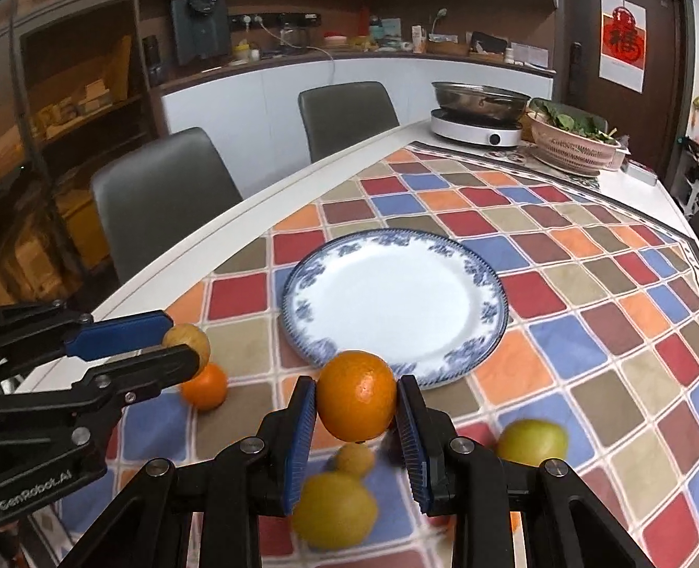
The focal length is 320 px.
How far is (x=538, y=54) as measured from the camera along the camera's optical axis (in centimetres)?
134.7

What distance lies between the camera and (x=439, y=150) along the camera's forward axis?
0.69 metres

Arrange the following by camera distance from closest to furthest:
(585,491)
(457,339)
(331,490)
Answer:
(585,491)
(331,490)
(457,339)

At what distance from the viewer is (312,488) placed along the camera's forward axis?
0.15m

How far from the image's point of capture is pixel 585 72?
1351mm

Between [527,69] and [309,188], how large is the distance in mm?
1703

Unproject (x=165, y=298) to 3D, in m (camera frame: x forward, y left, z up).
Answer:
(0.348, 0.224, -0.016)

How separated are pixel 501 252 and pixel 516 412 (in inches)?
8.59

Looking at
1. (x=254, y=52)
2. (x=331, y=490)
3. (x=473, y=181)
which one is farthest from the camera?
(x=254, y=52)

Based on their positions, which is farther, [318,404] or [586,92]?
[586,92]

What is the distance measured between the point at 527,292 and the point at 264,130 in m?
1.08

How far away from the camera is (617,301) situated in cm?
28.8

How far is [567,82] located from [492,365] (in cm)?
229.4

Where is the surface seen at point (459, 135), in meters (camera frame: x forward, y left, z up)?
(0.691, -0.263, 0.363)

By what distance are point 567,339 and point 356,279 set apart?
227 millimetres

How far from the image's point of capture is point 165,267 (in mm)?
398

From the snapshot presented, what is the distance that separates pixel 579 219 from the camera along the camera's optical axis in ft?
1.43

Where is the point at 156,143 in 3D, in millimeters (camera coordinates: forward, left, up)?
(696, 520, 384)

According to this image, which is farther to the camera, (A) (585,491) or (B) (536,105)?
(B) (536,105)

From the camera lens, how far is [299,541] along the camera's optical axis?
0.506ft

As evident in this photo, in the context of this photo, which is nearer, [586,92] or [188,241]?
[188,241]

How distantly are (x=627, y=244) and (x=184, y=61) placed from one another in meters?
1.54

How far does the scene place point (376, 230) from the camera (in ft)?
1.29
